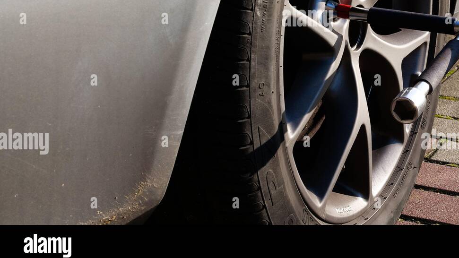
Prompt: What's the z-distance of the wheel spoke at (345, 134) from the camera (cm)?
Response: The wheel spoke at (345, 134) appears at a camera distance of 121.0 cm.

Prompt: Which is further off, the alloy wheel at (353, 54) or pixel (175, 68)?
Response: Comparing the alloy wheel at (353, 54) with pixel (175, 68), the object at greater depth is the alloy wheel at (353, 54).

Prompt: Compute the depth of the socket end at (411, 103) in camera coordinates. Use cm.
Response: The socket end at (411, 103) has a depth from the camera of 105.4 cm.

